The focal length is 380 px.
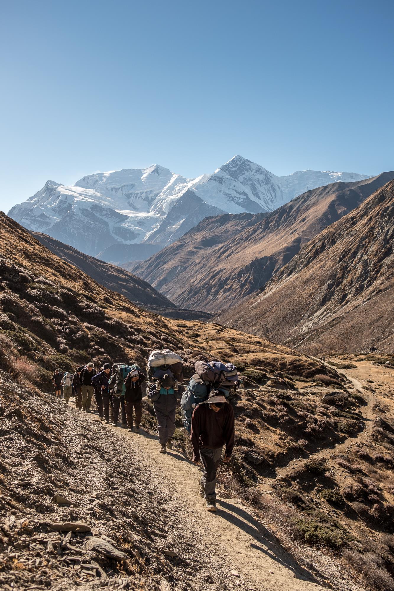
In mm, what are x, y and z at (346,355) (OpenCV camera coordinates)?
(27136, 10785, 68938)

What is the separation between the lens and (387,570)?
9.95 meters

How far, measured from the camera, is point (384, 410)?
27484mm

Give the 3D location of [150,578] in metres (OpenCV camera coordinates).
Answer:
(-0.47, 2.86, 3.85)

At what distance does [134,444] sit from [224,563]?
17.4 feet

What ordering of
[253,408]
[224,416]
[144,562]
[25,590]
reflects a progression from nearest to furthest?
[25,590] < [144,562] < [224,416] < [253,408]

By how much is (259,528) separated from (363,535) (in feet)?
24.3

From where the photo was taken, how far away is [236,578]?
15.9 ft

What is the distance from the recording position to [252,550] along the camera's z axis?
5805mm

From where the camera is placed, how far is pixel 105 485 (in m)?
5.80

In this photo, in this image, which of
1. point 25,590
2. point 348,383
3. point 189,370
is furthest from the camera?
point 348,383

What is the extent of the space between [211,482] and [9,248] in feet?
104

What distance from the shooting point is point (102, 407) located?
13711 millimetres

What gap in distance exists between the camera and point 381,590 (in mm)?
8289

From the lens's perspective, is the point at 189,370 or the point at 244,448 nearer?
the point at 244,448

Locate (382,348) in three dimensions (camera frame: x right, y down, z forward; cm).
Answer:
(3642, 1039, 7494)

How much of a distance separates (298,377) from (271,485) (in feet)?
72.9

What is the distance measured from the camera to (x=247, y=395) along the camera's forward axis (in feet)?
73.0

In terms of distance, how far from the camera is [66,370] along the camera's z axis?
17.2m

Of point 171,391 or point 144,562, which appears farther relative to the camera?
point 171,391

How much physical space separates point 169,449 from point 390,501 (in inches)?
371

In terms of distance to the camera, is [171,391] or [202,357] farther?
[202,357]

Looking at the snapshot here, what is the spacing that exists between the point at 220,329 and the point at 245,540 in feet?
175
